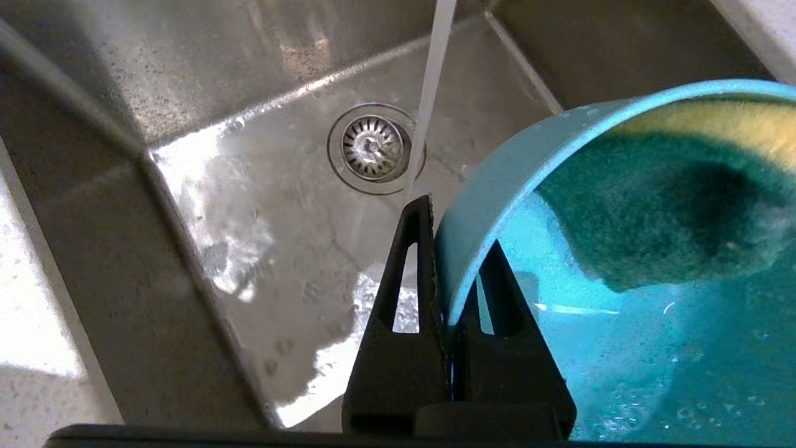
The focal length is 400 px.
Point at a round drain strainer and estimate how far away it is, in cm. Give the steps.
Pixel: (371, 142)
Opposite edges: (359, 117), (386, 179)
Size in pixels = sqrt((386 - 359)^2 + (179 - 117)^2) = 68 px
Actual size ≈ 8.2 cm
Depth = focal length * actual size / size in pixels = 400 * 8.2 / 68 = 48.2 cm
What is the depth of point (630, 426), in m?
0.138
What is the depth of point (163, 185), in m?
0.430
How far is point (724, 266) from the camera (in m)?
0.137
